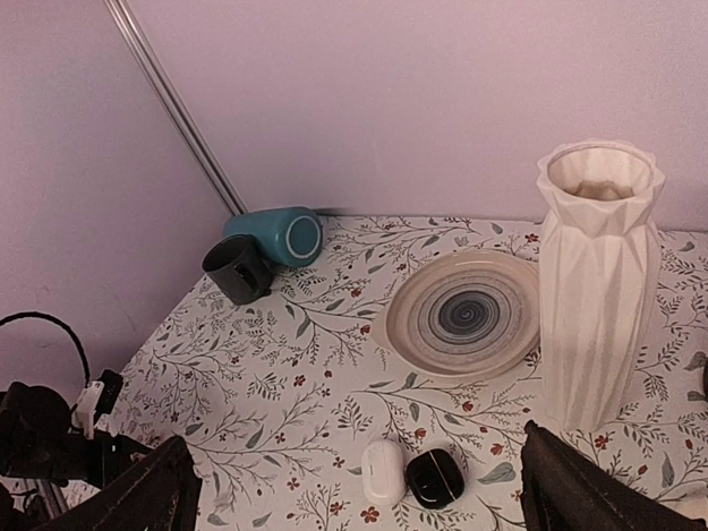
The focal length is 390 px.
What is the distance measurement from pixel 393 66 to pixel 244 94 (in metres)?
0.302

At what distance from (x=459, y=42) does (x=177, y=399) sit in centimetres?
61.6

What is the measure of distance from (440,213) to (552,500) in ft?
1.800

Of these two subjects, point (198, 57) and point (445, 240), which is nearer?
point (445, 240)

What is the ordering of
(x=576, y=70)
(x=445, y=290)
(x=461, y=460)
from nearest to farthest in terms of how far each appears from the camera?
(x=461, y=460)
(x=576, y=70)
(x=445, y=290)

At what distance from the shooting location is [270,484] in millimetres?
363

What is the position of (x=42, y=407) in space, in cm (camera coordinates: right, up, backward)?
(-29.6, -13.6, -26.8)

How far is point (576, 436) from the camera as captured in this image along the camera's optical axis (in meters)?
0.281

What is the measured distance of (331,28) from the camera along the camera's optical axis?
1.488 ft

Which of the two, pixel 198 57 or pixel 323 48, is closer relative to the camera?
pixel 323 48

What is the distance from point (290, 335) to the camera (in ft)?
1.737

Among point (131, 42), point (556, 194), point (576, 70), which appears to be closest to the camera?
point (556, 194)

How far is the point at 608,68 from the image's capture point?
31.4 cm

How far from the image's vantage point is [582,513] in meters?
0.062

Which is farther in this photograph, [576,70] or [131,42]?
[131,42]

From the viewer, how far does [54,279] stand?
0.575 metres

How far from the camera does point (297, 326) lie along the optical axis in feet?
1.765

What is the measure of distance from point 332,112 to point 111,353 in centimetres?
63.6

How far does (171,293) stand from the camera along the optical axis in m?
0.785

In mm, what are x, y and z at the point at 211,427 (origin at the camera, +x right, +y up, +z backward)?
(-186, -212, -452)

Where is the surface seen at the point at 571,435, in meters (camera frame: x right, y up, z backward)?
(0.193, -0.151, -0.283)

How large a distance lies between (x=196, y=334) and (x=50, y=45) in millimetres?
630

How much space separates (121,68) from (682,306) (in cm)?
99.3
